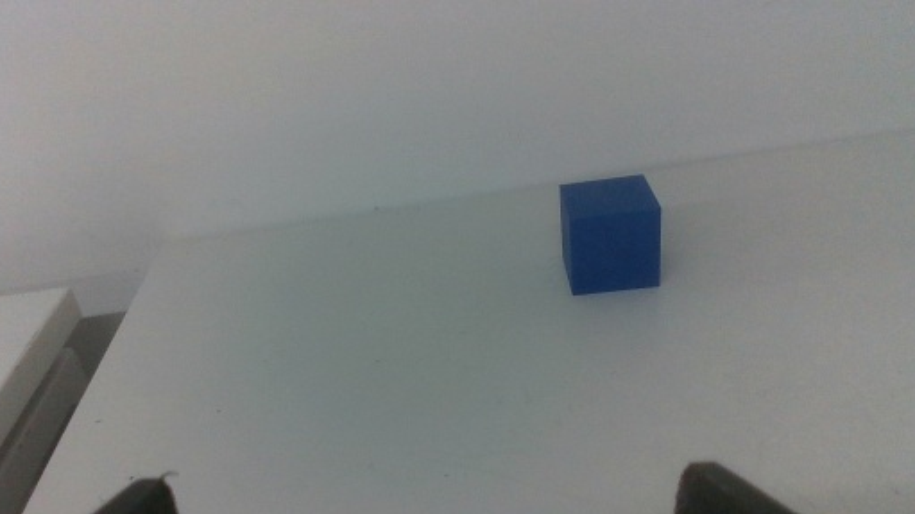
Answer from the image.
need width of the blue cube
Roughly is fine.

approx. 5 centimeters

